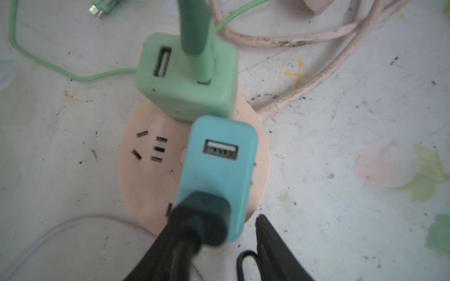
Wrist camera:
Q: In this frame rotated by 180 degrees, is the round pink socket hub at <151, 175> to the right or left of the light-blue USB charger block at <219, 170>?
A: Right
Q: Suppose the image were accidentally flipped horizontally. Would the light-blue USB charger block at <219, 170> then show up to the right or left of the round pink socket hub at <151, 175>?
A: Left
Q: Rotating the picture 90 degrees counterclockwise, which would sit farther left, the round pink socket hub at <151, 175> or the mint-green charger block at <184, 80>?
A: The mint-green charger block
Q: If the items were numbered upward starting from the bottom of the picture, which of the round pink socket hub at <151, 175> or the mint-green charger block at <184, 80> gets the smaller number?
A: The round pink socket hub
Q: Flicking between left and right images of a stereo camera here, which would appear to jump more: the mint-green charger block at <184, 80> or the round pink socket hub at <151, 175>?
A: The mint-green charger block
